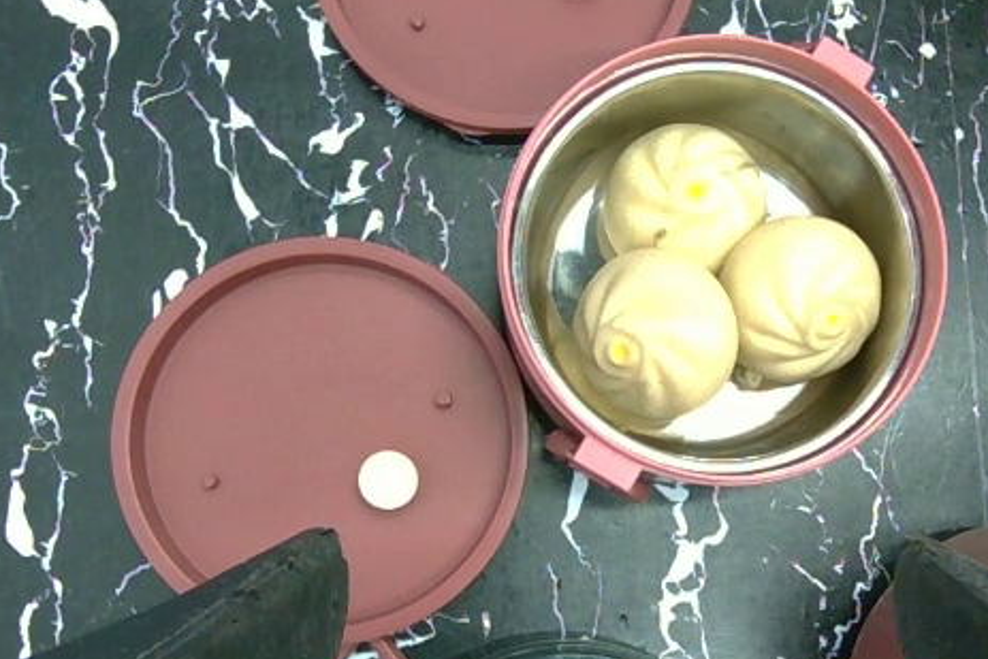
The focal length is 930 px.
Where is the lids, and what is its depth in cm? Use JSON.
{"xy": [321, 436], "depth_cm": 33.5}
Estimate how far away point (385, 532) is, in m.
0.33
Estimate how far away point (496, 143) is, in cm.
35.0
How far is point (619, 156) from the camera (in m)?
0.33
